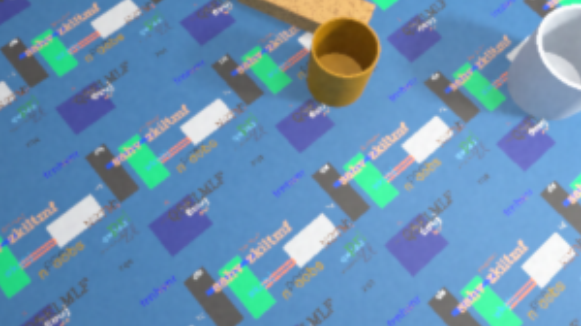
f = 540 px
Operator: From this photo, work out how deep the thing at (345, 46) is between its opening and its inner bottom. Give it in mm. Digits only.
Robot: 62
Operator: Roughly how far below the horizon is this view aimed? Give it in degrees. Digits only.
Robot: 71
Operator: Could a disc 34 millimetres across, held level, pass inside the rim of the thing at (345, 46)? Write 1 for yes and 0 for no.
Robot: 1
